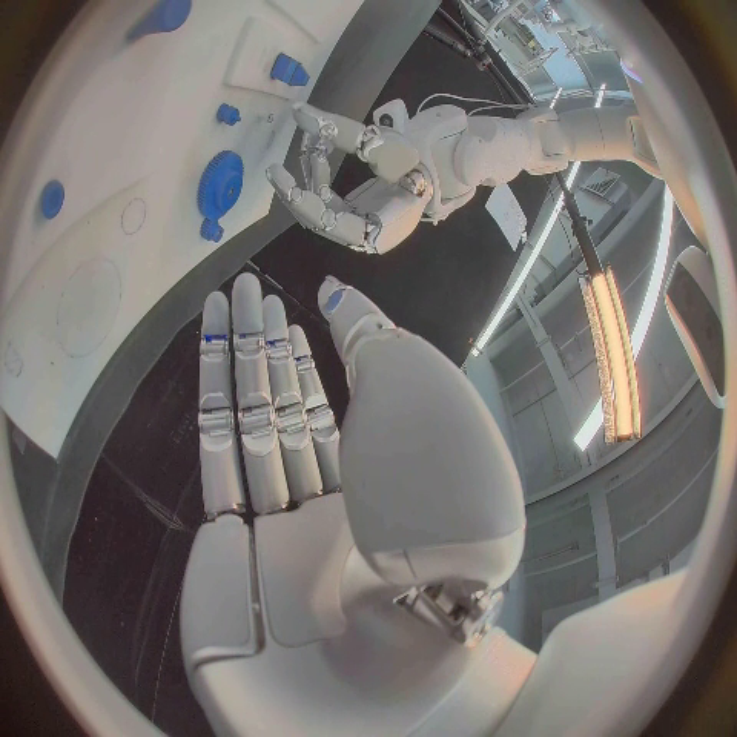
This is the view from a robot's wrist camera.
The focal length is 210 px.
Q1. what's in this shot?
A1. A fisheye view of two pale robot hands beside a white surface holding several blue parts, including a gear, with ceiling lights and beams off to the right.

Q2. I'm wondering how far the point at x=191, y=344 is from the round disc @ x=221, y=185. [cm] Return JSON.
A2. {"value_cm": 61.9}

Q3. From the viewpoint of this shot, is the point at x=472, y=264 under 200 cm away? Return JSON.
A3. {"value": true}

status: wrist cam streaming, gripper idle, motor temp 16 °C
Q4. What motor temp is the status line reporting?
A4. 16 °C

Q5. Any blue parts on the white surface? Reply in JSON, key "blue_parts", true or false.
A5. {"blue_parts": true}

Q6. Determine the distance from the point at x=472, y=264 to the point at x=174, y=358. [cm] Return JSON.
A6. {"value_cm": 128.5}

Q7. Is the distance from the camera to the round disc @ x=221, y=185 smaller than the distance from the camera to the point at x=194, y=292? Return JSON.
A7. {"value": true}

